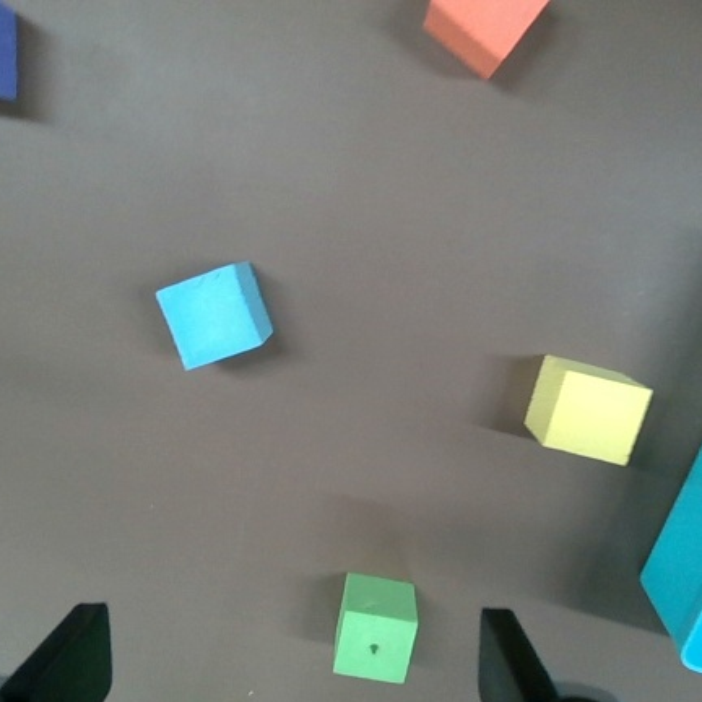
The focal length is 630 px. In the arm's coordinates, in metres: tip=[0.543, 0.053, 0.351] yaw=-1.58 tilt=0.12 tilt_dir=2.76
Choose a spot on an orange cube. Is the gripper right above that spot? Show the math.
Orange cube: at (480, 31)
Where the gripper would land: (343, 365)
Error right in the image ~ 0.091 m
Error up in the image ~ 0.227 m
Image right, in the arm's axes = (cos(yaw), sin(yaw)) = (cos(-1.58), sin(-1.58)) = (-0.009, -1.000)
Image up, in the arm's axes = (-sin(yaw), cos(yaw)) = (1.000, -0.009)
Move = error right * image right + error up * image up = 0.091 * (-0.009, -1.000) + 0.227 * (1.000, -0.009) = (0.226, -0.093) m
New position = tip + move = (0.543, 0.053) + (0.226, -0.093) = (0.769, -0.040) m
Distance to move = sqrt(0.226**2 + (-0.093)**2) = 0.244 m
Lined up (within 0.02 m)? 0.244 >= 0.02, so no
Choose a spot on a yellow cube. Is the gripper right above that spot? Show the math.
Yellow cube: at (585, 410)
Where the gripper would land: (343, 365)
Error right in the image ~ 0.174 m
Error up in the image ~ -0.021 m
Image right, in the arm's axes = (cos(yaw), sin(yaw)) = (cos(-1.58), sin(-1.58)) = (-0.009, -1.000)
Image up, in the arm's axes = (-sin(yaw), cos(yaw)) = (1.000, -0.009)
Move = error right * image right + error up * image up = 0.174 * (-0.009, -1.000) + (-0.021) * (1.000, -0.009) = (-0.023, -0.174) m
New position = tip + move = (0.543, 0.053) + (-0.023, -0.174) = (0.520, -0.121) m
Distance to move = sqrt((-0.023)**2 + (-0.174)**2) = 0.176 m
Lined up (within 0.02 m)? 0.176 >= 0.02, so no
